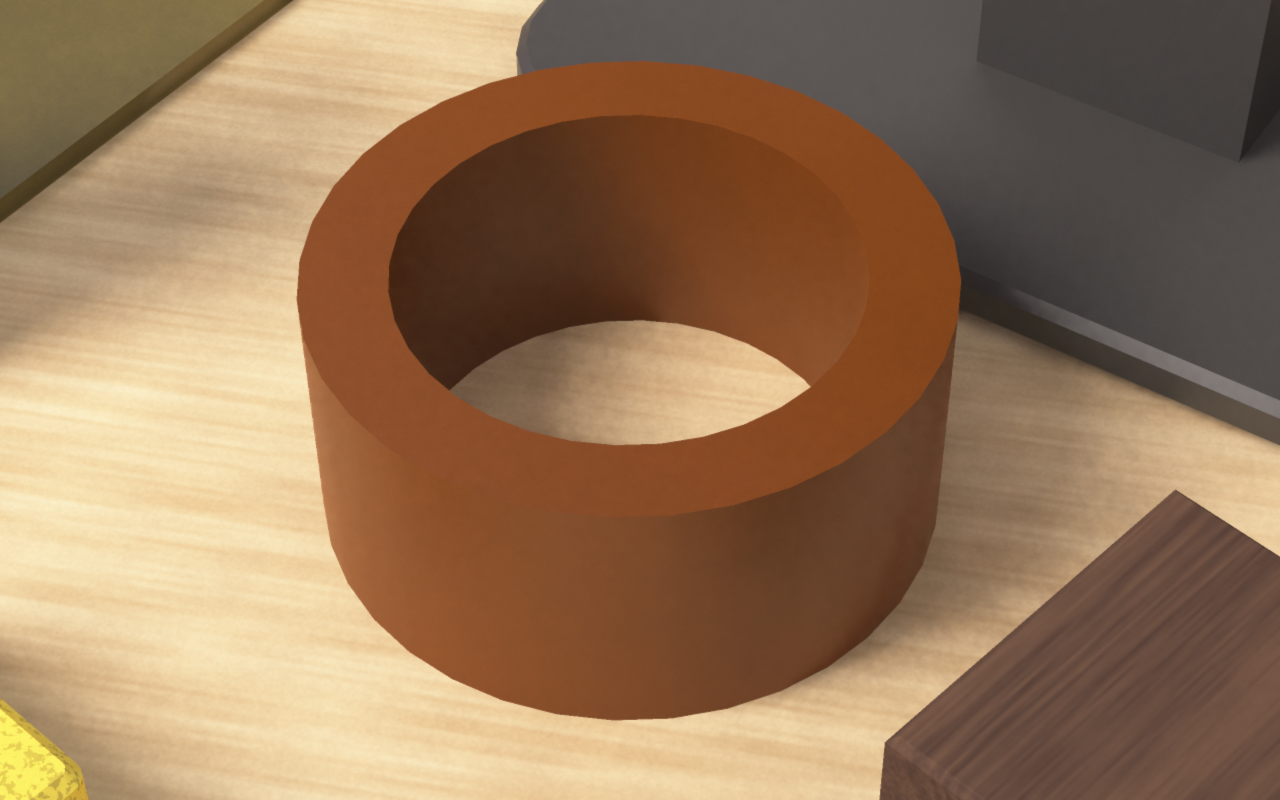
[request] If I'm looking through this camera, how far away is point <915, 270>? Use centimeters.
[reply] 43.1 cm
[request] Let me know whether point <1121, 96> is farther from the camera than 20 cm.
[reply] yes
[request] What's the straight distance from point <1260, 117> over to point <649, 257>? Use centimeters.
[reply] 11.9 cm
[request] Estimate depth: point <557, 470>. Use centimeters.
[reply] 40.2 cm
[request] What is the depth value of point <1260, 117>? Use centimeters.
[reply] 50.6 cm
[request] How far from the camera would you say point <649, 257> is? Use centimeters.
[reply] 48.1 cm
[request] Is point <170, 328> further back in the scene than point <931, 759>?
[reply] yes
